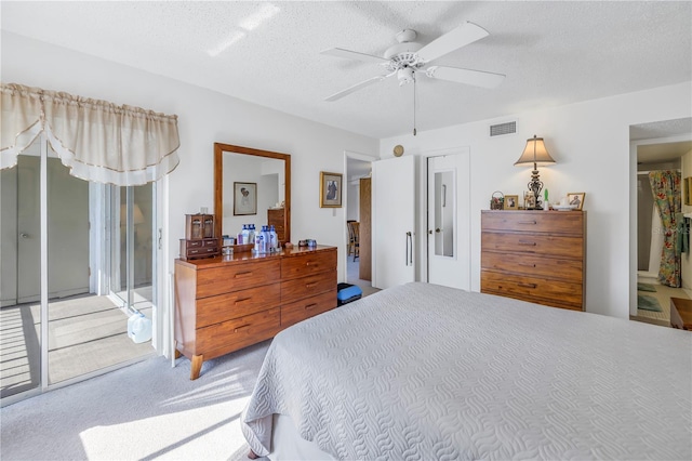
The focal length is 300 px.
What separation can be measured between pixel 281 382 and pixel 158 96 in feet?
8.45

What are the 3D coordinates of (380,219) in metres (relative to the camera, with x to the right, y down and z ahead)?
(0.54, -0.18, 4.77)

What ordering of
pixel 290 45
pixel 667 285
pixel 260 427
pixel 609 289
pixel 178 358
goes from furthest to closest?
pixel 667 285
pixel 609 289
pixel 178 358
pixel 290 45
pixel 260 427

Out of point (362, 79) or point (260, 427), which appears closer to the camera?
point (260, 427)

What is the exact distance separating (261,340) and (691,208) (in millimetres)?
5711

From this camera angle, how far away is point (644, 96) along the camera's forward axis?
2857mm

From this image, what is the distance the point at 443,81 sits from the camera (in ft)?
8.80

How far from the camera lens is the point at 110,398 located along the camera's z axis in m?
2.09

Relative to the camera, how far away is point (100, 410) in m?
1.96

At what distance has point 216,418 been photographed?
192 cm

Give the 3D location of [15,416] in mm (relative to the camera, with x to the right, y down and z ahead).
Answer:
(-2095, 1176, 1898)

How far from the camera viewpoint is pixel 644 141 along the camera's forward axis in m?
3.40

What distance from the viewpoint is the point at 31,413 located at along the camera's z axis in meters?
1.92

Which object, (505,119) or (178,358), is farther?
(505,119)

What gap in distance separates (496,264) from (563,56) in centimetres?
199

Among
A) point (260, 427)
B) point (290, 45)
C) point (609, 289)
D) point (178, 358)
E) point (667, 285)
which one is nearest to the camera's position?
point (260, 427)

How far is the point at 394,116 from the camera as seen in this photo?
144 inches

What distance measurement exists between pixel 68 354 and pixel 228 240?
1529 mm

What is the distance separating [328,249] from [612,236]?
9.69 ft

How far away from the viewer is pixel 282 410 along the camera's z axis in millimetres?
1393

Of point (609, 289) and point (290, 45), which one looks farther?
point (609, 289)

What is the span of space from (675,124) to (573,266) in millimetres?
1708

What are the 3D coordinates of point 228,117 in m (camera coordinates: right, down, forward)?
(-1.19, -1.14, 3.03)
